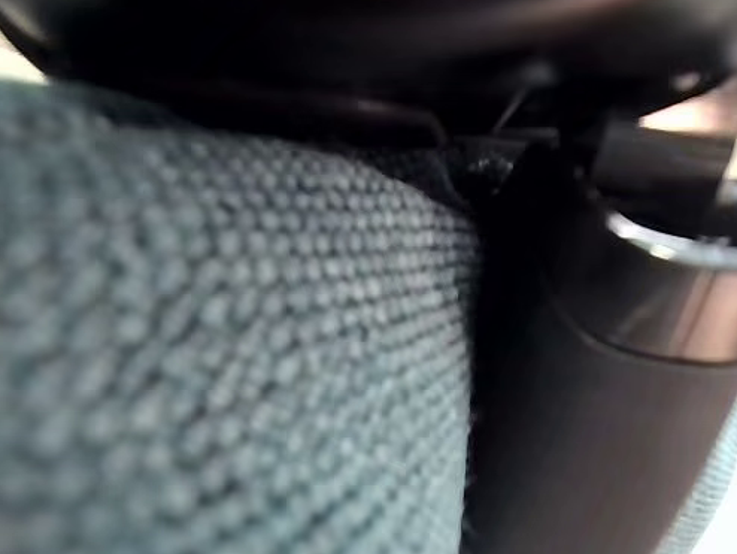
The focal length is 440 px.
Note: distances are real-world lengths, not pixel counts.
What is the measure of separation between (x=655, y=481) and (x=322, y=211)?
59 mm

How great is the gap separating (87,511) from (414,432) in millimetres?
33

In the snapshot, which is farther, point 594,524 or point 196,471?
point 594,524

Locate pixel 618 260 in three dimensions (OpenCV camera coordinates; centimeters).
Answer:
(3.1, -0.2, 5.3)

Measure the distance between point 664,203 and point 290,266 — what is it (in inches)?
2.01

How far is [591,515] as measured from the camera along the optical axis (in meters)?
0.06

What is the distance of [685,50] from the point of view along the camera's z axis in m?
0.05

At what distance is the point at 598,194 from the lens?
55mm

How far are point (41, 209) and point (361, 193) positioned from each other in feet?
0.10

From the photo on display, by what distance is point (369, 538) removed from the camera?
0.148ft

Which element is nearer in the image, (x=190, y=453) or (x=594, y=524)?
(x=190, y=453)

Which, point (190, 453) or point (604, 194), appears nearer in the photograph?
point (190, 453)

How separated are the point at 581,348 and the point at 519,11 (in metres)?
0.04

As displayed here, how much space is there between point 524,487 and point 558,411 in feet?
0.04

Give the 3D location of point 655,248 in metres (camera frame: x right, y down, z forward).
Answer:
(0.034, -0.003, 0.050)

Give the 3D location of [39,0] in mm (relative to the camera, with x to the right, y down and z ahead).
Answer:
(-32, -27, 46)

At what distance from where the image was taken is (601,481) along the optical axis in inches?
2.32

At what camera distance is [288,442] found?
4.2 cm

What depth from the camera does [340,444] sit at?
4.5 centimetres

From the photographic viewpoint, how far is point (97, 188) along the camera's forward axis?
39 mm

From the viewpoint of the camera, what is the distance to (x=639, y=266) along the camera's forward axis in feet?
0.17
